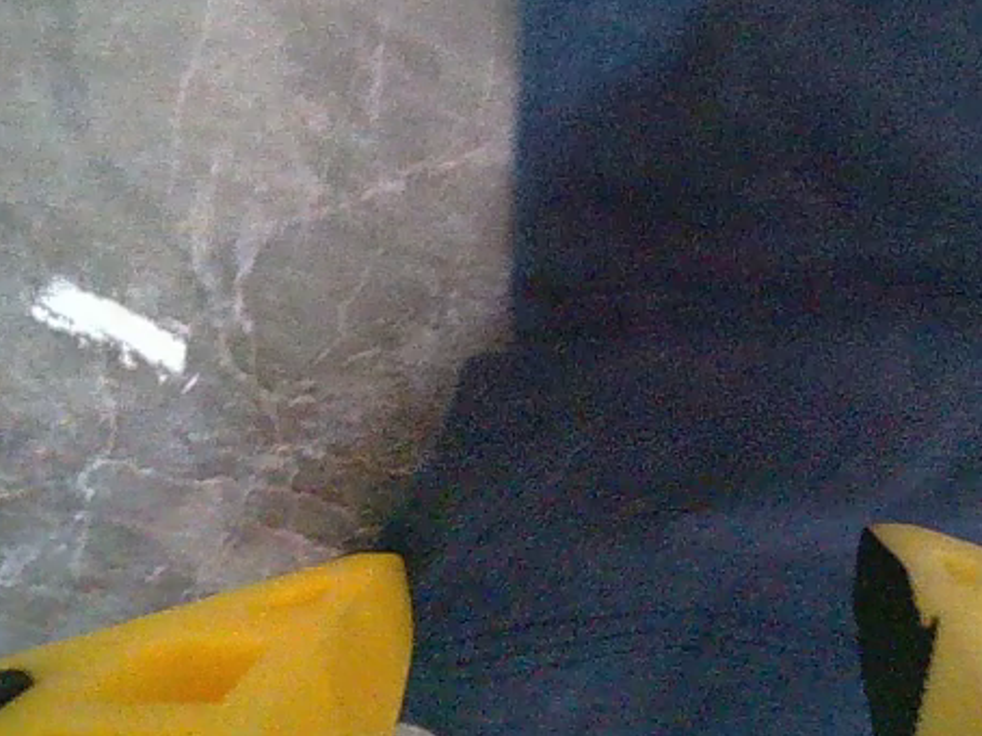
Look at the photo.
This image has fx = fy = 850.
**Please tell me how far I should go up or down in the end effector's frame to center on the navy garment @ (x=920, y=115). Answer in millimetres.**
39mm up

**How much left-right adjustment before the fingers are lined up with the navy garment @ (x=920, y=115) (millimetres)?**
39mm to the right

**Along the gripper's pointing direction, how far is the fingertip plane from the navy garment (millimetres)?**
45mm

